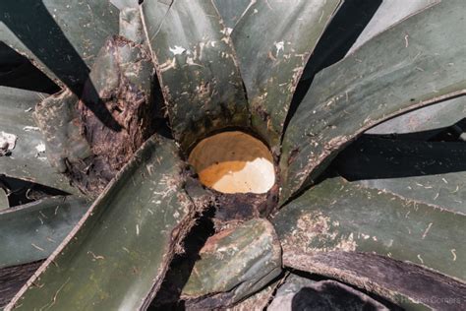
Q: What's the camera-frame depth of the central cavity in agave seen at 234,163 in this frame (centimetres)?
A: ~264.0 cm.
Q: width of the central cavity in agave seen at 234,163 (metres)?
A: ~0.260 m.
